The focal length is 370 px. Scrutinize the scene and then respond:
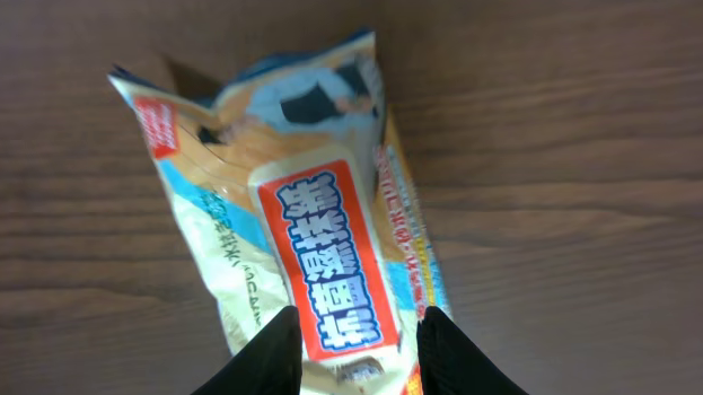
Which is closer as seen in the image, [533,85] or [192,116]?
[192,116]

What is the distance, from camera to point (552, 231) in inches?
7.85

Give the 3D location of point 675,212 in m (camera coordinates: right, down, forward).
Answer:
(0.181, 0.009, 0.200)

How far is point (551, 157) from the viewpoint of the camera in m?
0.20

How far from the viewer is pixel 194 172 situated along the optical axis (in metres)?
0.15

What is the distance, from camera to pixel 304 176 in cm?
15.5

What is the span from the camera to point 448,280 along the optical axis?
0.20m

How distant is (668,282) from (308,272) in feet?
0.65

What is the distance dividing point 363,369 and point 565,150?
0.16m

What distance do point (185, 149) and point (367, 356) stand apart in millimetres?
116

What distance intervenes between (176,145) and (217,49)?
7.7 centimetres

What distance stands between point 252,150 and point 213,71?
0.08 metres

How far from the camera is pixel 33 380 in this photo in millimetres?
194

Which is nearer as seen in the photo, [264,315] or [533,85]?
[264,315]

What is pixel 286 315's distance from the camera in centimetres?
8.8

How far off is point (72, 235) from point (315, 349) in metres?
0.15

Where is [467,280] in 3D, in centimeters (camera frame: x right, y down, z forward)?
(6.3, 4.5, 19.8)

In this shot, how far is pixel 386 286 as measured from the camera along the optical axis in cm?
15.7

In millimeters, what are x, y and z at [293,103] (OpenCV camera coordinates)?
(-25, -41, 162)

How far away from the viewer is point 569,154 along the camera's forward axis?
0.20 m

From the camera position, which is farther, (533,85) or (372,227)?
(533,85)
